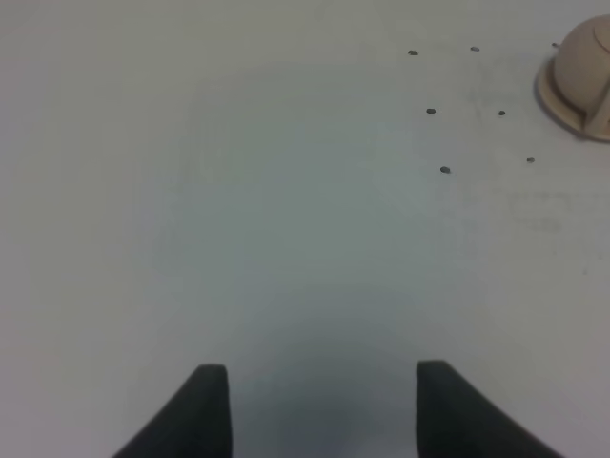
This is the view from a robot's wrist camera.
The surface at (x=236, y=350) — depth? Roughly is fine. Answer: 38 cm
If you measured from the camera, how much farther would the surface at (x=581, y=154) be than the surface at (x=403, y=322)? Roughly is fine. Answer: 9 cm
What's the depth to the surface at (x=178, y=176)? Roughly is fine. Answer: 45 cm
What's the camera depth reading for the surface at (x=184, y=245)? Roughly is fine. Answer: 42 cm
Find the distance between the surface at (x=590, y=328) and the camera. Roughly is fine. Answer: 40 cm
How far are the surface at (x=403, y=322) and the surface at (x=236, y=350) from each other? Roughly is fine. Answer: 12 cm
